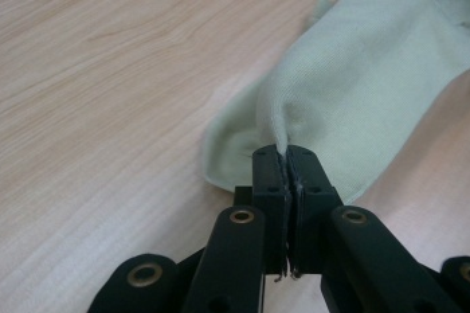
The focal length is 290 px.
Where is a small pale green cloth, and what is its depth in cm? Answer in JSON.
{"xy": [290, 112], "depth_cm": 12.3}
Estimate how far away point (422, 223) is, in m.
0.170
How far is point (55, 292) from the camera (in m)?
0.144
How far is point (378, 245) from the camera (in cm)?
6.4
